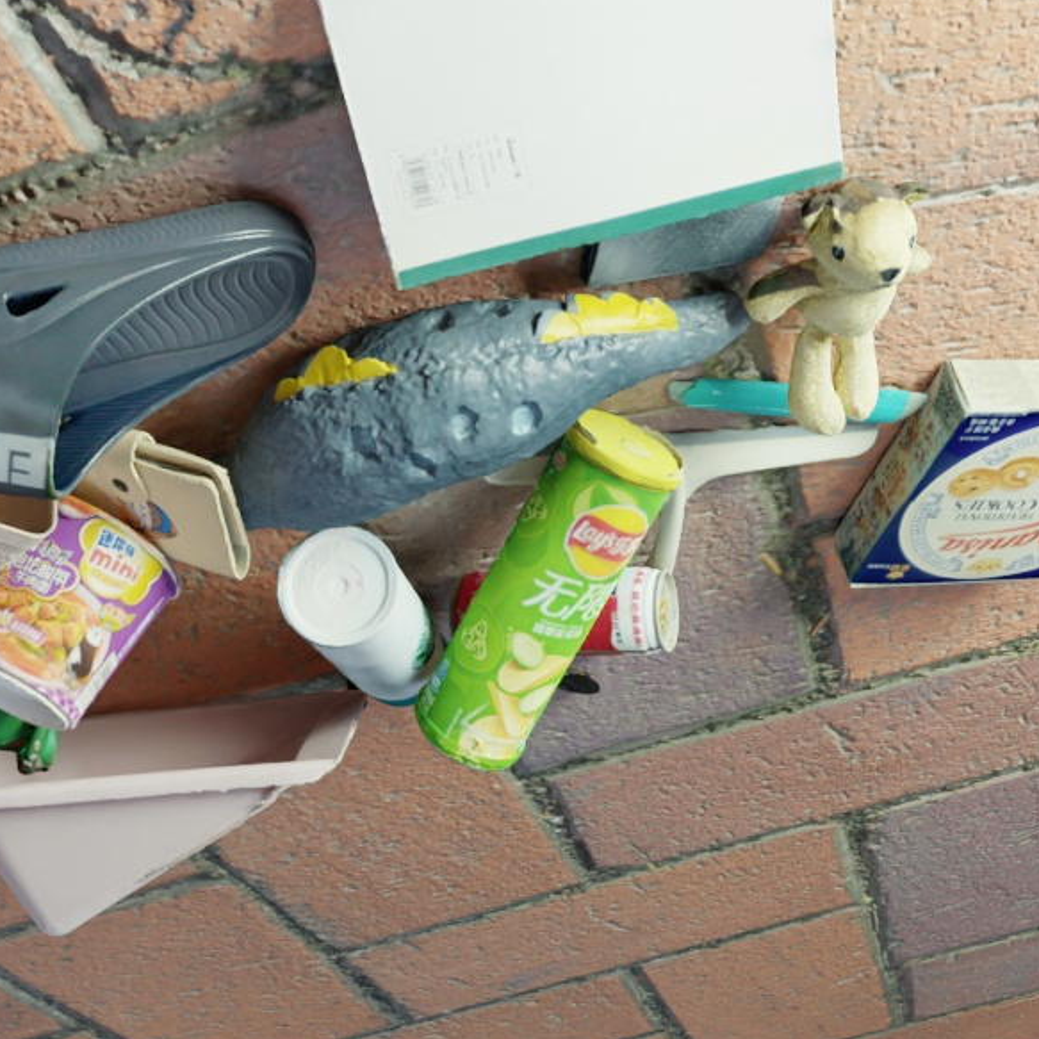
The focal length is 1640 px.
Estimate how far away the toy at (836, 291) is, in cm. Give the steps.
Edge pixels: (904, 184), (808, 431)
Real size across the line of sight ~ 13.6 cm
Apparent size = sqrt((904 - 808)**2 + (431 - 184)**2) = 265 px
Depth = focal length * real size / apparent size = 1640 * 13.6 / 265 = 84.2 cm
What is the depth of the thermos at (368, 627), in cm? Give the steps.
Edge pixels: (294, 547), (427, 680)
Real size across the line of sight ~ 11.2 cm
Apparent size = sqrt((427 - 294)**2 + (680 - 547)**2) = 188 px
Depth = focal length * real size / apparent size = 1640 * 11.2 / 188 = 97.7 cm
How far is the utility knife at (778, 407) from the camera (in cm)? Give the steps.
Edge pixels: (669, 394), (919, 407)
Real size across the line of sight ~ 14.4 cm
Apparent size = sqrt((919 - 669)**2 + (407 - 394)**2) = 250 px
Depth = focal length * real size / apparent size = 1640 * 14.4 / 250 = 94.5 cm
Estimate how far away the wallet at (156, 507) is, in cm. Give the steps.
Edge pixels: (96, 457), (251, 561)
Real size across the line of sight ~ 9.8 cm
Apparent size = sqrt((251 - 96)**2 + (561 - 457)**2) = 187 px
Depth = focal length * real size / apparent size = 1640 * 9.8 / 187 = 85.9 cm
